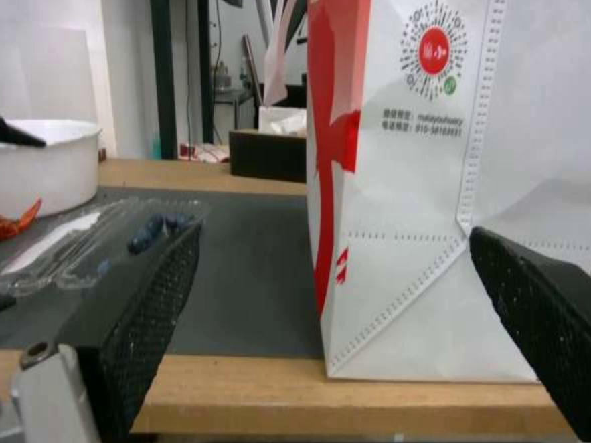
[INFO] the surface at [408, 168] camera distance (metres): 0.202
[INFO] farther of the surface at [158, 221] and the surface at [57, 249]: surface at [158, 221]
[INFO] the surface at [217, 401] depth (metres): 0.246
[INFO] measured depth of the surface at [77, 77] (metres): 0.784
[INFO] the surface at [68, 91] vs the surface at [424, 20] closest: surface at [424, 20]
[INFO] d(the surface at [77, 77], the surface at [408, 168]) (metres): 0.861
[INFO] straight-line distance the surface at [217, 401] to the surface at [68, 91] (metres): 0.809
